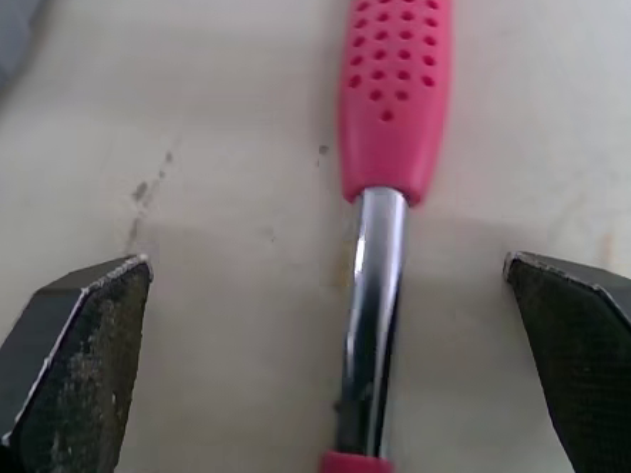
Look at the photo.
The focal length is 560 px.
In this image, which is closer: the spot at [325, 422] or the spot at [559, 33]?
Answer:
the spot at [325, 422]
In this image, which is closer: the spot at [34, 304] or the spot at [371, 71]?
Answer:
the spot at [34, 304]
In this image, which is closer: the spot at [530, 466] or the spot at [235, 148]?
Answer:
the spot at [530, 466]
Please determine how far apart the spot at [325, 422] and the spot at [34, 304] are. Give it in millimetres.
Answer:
~50 mm
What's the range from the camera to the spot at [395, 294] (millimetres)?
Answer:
~99 mm
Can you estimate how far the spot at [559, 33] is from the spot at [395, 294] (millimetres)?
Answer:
~70 mm
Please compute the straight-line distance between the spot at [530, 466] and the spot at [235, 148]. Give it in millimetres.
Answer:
~77 mm
